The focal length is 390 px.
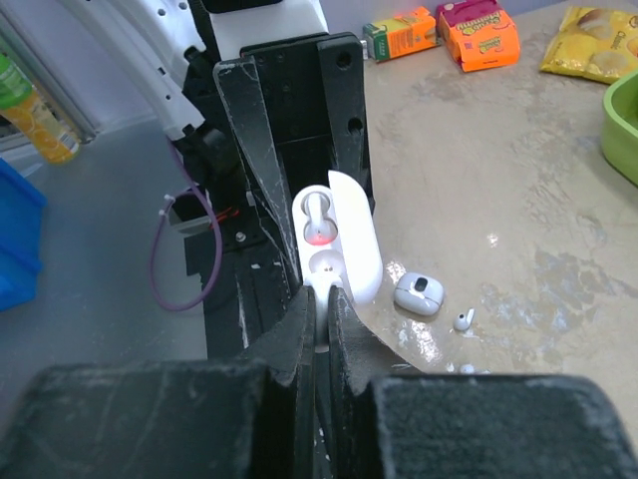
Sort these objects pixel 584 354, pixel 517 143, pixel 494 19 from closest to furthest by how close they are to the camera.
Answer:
pixel 584 354 → pixel 517 143 → pixel 494 19

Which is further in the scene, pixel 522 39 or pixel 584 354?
pixel 522 39

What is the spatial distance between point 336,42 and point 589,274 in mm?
415

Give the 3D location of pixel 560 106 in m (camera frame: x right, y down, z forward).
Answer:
(0.362, -0.215, 0.600)

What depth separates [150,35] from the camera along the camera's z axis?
336 millimetres

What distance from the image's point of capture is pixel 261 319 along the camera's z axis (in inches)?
18.70

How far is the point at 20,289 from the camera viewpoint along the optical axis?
0.517 metres

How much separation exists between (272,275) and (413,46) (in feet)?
1.667

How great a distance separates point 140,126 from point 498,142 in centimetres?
62.4

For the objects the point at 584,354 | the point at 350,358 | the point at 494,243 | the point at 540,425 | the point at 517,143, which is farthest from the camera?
the point at 517,143

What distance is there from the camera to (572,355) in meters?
0.403

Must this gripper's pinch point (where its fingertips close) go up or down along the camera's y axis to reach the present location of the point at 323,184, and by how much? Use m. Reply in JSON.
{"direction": "up", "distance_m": 0.056}

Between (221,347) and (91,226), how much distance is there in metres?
0.317

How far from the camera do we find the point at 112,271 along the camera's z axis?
1.790 feet

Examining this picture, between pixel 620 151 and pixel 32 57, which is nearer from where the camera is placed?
pixel 620 151

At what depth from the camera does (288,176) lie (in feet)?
0.784

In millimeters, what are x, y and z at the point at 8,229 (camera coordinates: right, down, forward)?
(-442, -23, 538)

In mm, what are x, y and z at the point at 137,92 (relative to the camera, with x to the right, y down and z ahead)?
(-354, -286, 725)

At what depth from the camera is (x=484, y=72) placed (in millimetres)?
670

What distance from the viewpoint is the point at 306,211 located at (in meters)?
0.192

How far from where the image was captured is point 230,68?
0.188m

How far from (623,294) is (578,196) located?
5.61 inches

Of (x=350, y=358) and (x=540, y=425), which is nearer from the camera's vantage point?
(x=540, y=425)

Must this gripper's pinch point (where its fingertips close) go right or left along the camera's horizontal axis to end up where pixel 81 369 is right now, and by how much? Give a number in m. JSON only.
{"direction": "left", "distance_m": 0.020}

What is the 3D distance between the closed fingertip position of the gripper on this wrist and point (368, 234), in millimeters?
34

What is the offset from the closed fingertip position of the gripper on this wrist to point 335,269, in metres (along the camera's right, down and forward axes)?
(0.005, -0.007, 0.023)

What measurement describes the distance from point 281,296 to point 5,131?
0.678 meters
